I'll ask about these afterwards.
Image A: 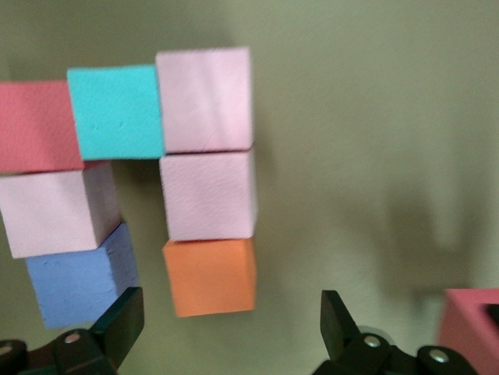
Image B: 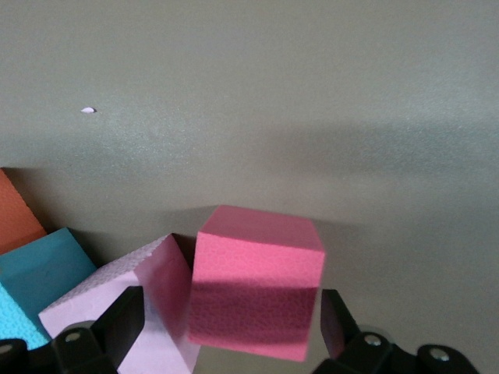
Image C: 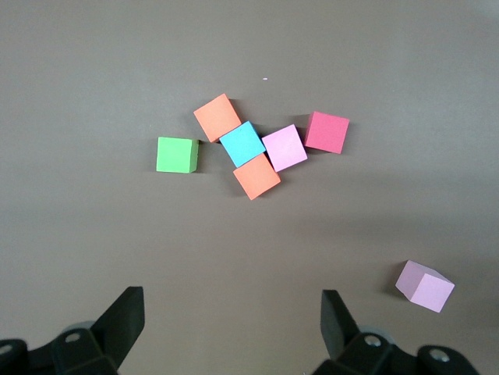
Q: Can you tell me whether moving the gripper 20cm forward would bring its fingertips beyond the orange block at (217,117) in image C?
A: no
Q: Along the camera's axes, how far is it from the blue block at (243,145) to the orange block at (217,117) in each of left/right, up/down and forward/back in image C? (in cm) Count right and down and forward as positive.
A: (-4.5, -4.6, -0.4)
